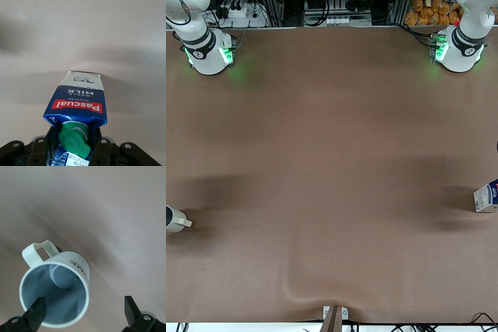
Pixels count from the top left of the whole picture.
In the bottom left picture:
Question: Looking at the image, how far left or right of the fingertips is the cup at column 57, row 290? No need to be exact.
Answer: My estimate is 5 centimetres left.

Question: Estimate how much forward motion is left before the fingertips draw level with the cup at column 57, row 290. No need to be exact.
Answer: 6 centimetres from the fingertips.

